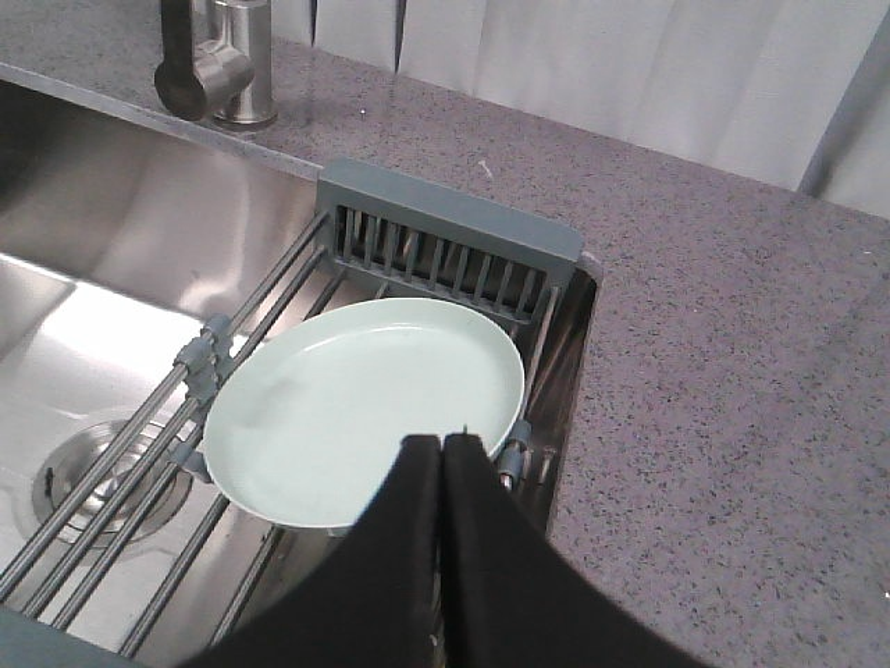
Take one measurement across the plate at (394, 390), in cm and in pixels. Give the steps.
Actual size ≈ 18.3 cm
Edge pixels: (213, 479), (507, 336)
Size in pixels = √((507 - 213)² + (479 - 336)²) = 327 px
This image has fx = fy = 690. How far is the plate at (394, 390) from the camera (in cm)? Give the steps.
Distance from the camera = focal length · actual size / size in pixels = 690 · 18.3 / 327 = 38.6 cm
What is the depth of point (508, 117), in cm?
60.4
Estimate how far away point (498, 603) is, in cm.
6.9
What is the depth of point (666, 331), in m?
0.433
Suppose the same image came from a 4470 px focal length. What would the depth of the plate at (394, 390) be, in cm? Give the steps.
Distance from the camera = focal length · actual size / size in pixels = 4470 · 18.3 / 327 = 250.2 cm
